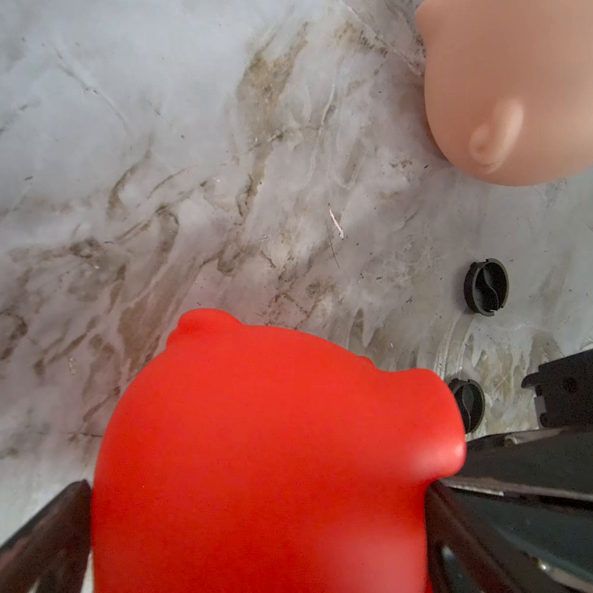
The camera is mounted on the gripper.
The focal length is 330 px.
teleop check: sideways distance from claw to the peach piggy bank at (x=555, y=81)?
11.7 cm right
